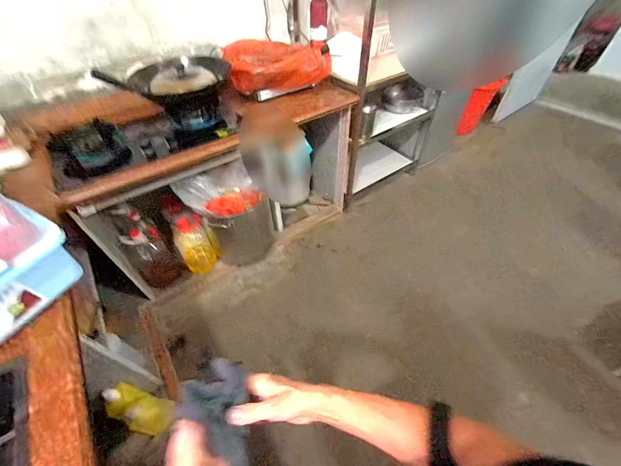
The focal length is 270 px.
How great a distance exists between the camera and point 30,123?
1.082 metres

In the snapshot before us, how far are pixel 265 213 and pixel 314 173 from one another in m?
0.451

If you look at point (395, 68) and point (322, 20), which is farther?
point (395, 68)

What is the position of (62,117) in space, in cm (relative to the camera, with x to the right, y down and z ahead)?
(-103.6, -48.1, 113.9)

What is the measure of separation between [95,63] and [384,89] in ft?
5.101

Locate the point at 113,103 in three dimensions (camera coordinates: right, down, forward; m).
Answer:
(-0.907, -0.596, 1.256)

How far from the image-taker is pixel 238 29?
1366mm

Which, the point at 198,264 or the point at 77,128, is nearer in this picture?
the point at 77,128

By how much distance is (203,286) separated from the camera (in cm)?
148.7

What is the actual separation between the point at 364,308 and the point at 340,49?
1428mm

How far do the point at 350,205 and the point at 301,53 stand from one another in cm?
100.6

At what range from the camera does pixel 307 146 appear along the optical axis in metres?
1.682

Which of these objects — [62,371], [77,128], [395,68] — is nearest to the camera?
[62,371]

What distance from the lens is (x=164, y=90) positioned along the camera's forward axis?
1.049 m

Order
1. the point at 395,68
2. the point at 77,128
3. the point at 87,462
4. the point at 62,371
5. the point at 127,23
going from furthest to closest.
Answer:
the point at 395,68, the point at 127,23, the point at 77,128, the point at 62,371, the point at 87,462

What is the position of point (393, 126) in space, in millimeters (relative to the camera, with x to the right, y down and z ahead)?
(613, -782, 1989)

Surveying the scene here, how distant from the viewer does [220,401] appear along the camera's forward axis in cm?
34.2

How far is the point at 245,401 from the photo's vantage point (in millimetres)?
355

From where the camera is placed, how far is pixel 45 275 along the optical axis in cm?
57.7

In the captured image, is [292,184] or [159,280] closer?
[159,280]

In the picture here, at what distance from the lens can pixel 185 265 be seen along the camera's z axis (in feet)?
4.796

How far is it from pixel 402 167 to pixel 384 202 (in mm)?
503

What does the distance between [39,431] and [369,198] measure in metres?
1.944
